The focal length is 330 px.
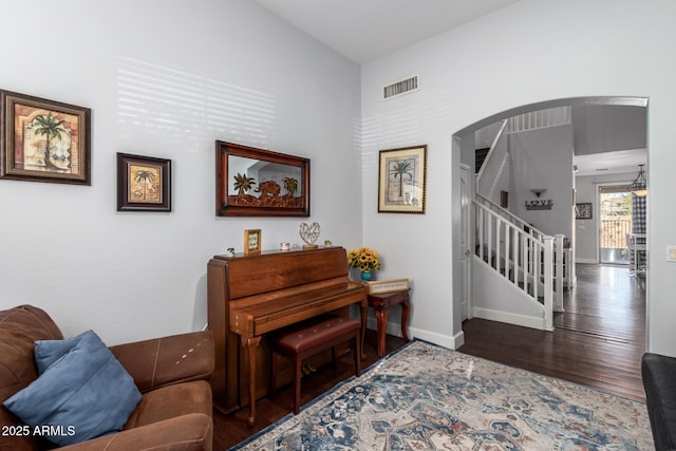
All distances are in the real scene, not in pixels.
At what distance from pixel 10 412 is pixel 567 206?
8.72 meters

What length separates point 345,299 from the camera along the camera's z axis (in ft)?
9.89

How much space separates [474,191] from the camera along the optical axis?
4.93 meters

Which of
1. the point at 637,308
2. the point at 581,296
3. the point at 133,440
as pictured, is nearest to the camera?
the point at 133,440

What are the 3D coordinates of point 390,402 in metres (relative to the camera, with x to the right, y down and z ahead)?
(0.39, 1.32, 2.46)

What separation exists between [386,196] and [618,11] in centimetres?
254

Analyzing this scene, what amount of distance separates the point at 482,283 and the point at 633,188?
8342mm

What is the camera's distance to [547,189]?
295 inches

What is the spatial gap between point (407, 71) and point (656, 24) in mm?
2093

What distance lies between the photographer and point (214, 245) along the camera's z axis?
270 centimetres

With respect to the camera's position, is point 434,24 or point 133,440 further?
point 434,24

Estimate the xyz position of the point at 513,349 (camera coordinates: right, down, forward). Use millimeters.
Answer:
(1857, 1305, 3504)

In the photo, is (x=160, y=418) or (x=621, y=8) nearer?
(x=160, y=418)

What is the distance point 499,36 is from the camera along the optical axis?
10.5ft

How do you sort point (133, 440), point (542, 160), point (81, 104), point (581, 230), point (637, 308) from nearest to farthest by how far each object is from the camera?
point (133, 440), point (81, 104), point (637, 308), point (542, 160), point (581, 230)

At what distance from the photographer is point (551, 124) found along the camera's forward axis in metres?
7.34

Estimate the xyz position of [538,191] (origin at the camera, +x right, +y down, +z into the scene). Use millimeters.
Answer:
(4573, -772, 7582)

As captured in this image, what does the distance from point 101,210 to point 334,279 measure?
6.52 ft

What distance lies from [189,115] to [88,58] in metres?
0.66

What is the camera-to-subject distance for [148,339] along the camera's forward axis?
7.46 ft

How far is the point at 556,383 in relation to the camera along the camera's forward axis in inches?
108

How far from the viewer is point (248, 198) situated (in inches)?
115

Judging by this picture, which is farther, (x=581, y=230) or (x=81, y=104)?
(x=581, y=230)
